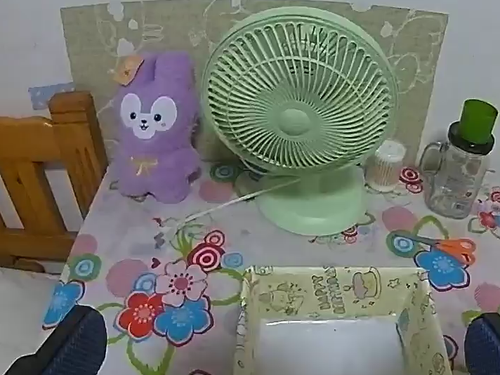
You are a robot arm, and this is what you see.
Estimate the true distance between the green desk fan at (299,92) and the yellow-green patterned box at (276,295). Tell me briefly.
approx 21.8 centimeters
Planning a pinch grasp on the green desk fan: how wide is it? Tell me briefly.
Somewhere near 21.4 centimeters.
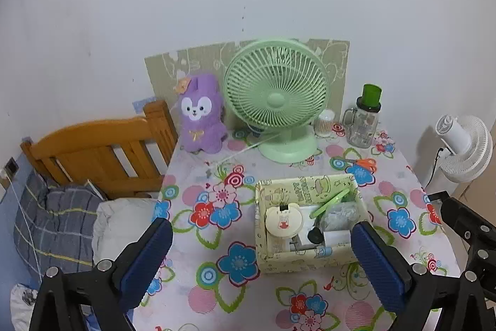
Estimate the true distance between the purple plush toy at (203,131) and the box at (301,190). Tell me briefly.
approx 31.7 centimeters
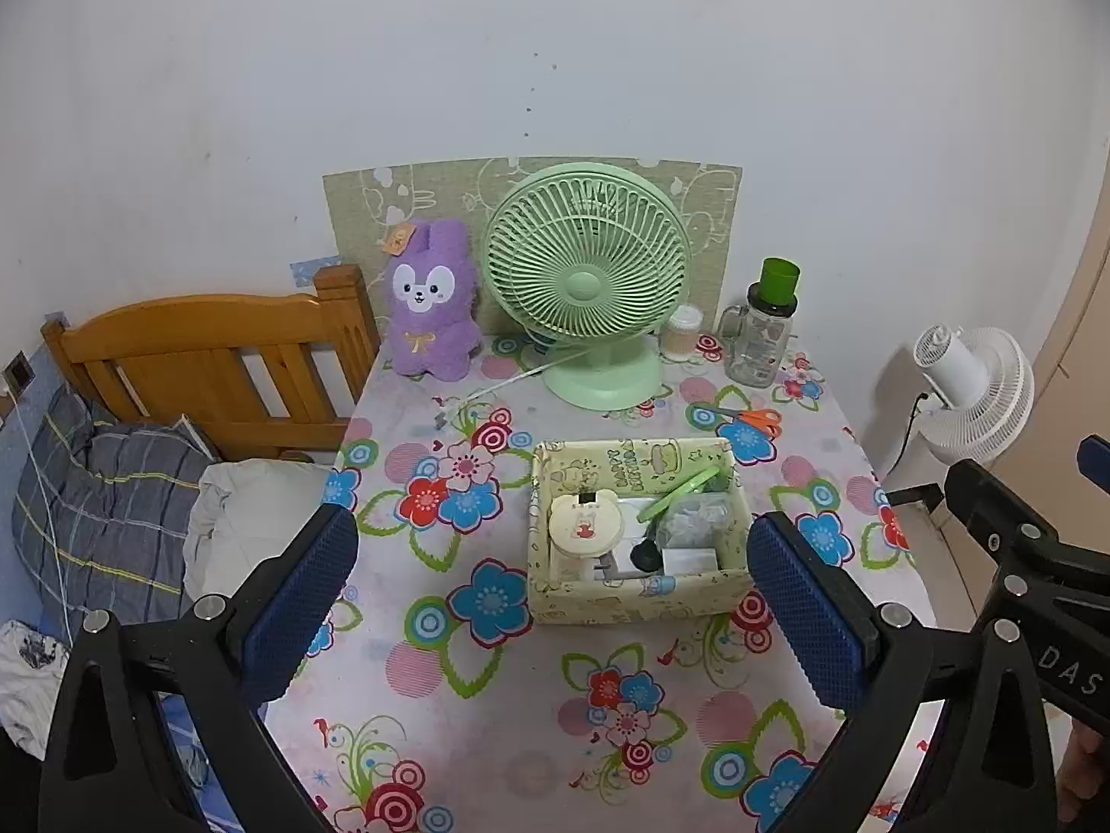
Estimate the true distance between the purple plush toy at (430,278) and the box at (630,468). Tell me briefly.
approx 35.7 centimeters
